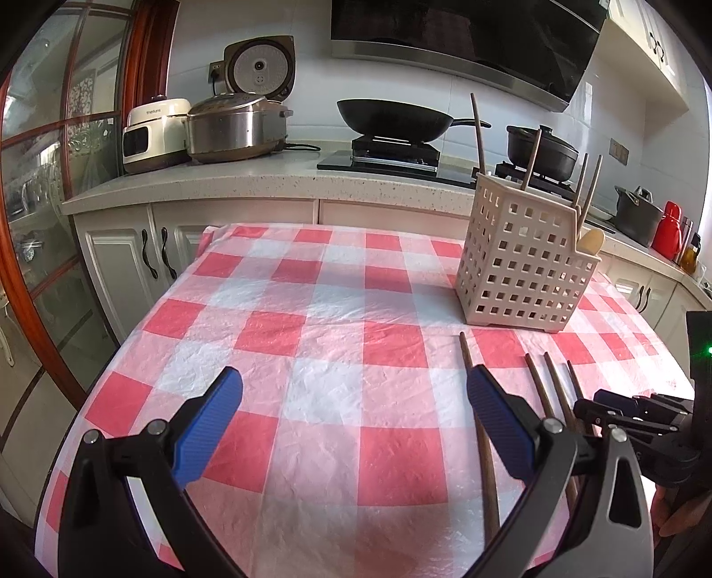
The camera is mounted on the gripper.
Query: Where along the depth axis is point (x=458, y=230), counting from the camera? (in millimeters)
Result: About 463 mm.
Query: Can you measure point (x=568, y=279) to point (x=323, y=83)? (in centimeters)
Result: About 96.9 cm.
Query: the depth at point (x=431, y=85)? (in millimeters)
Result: About 754 mm.
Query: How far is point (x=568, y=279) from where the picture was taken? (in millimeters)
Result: About 226 mm.
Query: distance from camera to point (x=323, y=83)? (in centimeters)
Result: About 76.7 cm.
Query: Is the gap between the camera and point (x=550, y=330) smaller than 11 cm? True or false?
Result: False.
